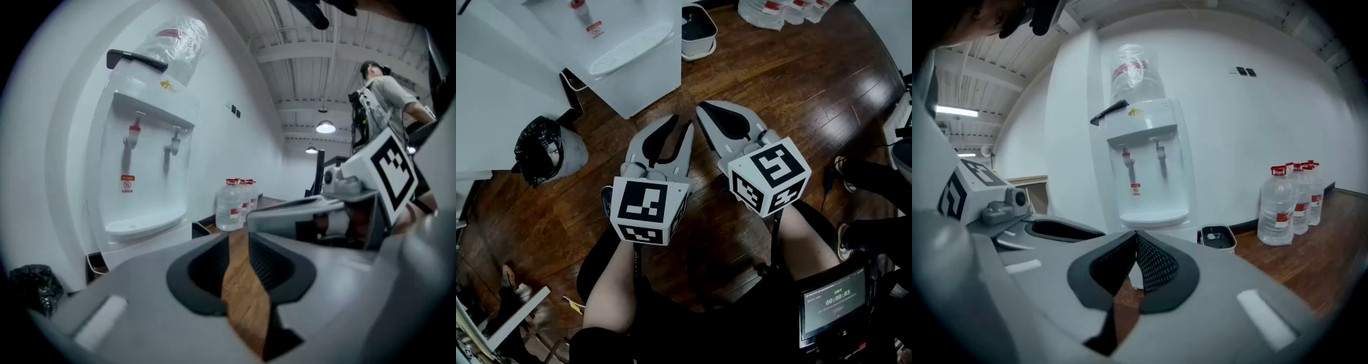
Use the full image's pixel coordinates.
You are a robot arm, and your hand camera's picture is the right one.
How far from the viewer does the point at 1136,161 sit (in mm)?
371

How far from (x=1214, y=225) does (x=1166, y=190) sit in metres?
0.518

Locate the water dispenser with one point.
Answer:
(1146, 192)

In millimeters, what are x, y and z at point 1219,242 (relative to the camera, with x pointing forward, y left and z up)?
(486, -463, -369)

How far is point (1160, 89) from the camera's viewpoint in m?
0.379

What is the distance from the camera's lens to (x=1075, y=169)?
64.5 cm

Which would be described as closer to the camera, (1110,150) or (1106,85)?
(1110,150)

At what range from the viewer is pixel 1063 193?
27.24 inches

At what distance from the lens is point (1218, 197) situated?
25.06 inches

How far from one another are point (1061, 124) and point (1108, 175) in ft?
2.265

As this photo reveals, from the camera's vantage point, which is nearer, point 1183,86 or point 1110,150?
point 1110,150

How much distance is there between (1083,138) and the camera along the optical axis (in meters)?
0.612

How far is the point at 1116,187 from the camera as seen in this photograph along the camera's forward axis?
0.378 m

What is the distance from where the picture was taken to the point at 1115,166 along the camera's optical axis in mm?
376

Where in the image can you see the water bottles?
(1289, 202)

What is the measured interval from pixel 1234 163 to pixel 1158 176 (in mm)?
643

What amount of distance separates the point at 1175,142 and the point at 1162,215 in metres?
0.241

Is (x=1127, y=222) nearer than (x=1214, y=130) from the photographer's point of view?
Yes

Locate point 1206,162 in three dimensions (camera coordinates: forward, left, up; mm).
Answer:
(639, -442, 109)
